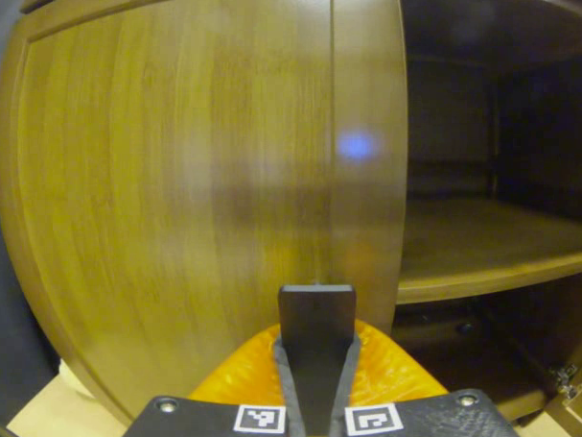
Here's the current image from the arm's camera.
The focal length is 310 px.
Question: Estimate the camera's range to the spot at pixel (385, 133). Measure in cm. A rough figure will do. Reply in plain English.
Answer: About 12 cm from the camera.

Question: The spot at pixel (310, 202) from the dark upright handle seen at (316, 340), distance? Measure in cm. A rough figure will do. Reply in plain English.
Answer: Roughly 7 cm in a straight line.

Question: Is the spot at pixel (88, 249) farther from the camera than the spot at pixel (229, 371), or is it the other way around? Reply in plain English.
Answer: The spot at pixel (88, 249) sits farther back.

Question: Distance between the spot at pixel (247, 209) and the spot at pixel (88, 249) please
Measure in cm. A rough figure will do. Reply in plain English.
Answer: 10 cm

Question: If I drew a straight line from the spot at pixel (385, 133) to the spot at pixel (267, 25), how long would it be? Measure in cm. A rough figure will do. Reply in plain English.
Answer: The distance is about 7 cm.

